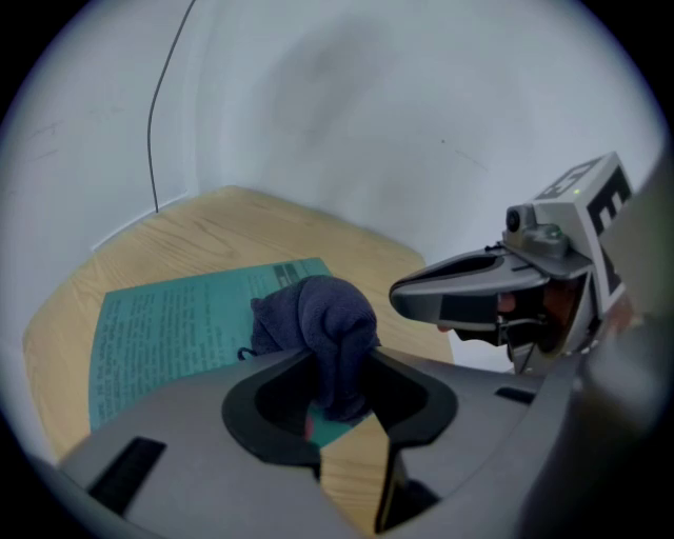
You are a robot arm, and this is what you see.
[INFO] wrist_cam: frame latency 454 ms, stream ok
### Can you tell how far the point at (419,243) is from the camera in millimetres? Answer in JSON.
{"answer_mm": 411}

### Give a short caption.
Dark cloth held in gripper jaws above a wooden table.

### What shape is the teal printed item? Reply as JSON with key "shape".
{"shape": "rectangular"}

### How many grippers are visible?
Two grippers are visible.

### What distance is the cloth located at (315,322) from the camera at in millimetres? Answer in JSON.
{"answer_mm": 92}

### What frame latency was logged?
The logged frame latency was 454 ms.

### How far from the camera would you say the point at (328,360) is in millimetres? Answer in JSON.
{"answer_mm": 87}

